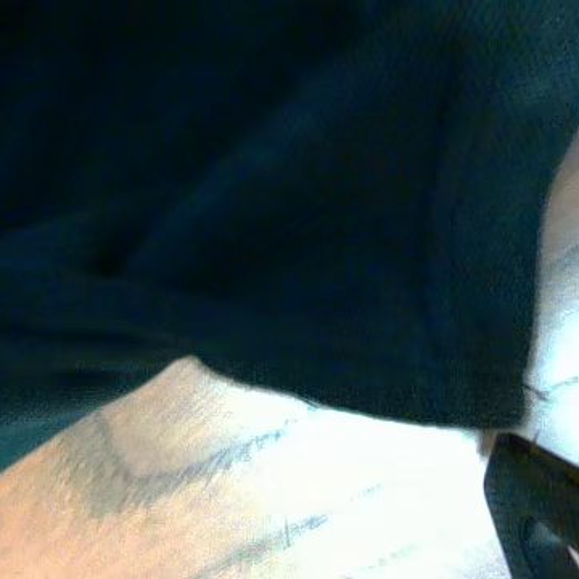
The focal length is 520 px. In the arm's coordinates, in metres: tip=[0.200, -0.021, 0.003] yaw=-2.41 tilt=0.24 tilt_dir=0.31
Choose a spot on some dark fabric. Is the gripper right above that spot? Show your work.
Dark fabric: pixel (57, 193)
Going straight down, the gripper lands at: (243, 422)
Error right in the picture ≈ -0.036 m
Error up in the picture ≈ 0.048 m
Picture right, in the arm's axes = (cos(yaw), sin(yaw)) = (cos(-2.41), sin(-2.41)) = (-0.744, -0.668)
Picture up, in the arm's axes = (-sin(yaw), cos(yaw)) = (0.668, -0.744)
Move = error right × picture right + error up × picture up = -0.036 × (-0.744, -0.668) + 0.048 × (0.668, -0.744) = (0.059, -0.012) m
Target = tip + move = (0.200, -0.021) + (0.059, -0.012) = (0.259, -0.033) m
Distance to move = √(0.059² + (-0.012)²) = 0.060 m
Lined up (within 0.02 m)? 0.060 ≥ 0.02, so no
